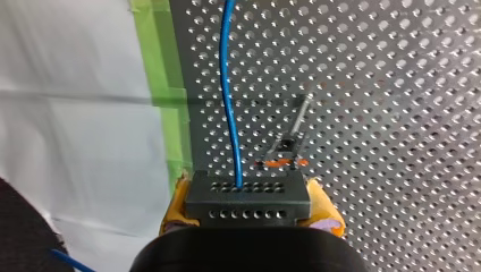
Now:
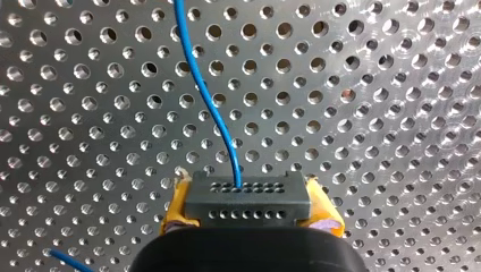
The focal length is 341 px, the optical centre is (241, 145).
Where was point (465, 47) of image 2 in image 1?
[465, 223]
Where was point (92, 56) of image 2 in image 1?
hidden
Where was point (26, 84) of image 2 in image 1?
hidden
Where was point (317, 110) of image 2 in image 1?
[387, 240]
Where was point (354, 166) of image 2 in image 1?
[408, 267]
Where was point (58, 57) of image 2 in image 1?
hidden
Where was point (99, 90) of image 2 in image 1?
hidden
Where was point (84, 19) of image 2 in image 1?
hidden
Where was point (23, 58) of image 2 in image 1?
hidden
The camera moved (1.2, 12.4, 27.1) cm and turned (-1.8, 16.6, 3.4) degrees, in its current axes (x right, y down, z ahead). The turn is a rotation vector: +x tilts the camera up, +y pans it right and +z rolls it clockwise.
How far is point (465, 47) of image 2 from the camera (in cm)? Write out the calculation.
Same point in image 1: (465, 223)
Lens distortion: small
Corrected for the turn = (465, 223) rotated by (1.8, -16.6, -3.4) degrees = (346, 194)
Shift in y = 194 - 47 = 147 px
Pixels from centre = 194 - 145 = 49 px
Depth = (focal length × move down - pixels from centre × move ahead) / shift = (341 × 12.4 - 49 × 27.1) / 147 = (4228.4 - 1327.9) / 147 = 2900.5 / 147 = 19.7 cm
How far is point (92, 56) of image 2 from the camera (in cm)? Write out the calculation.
Same point in image 1: hidden, so can't triangulate
Depth by eye ≈ 20.2 cm
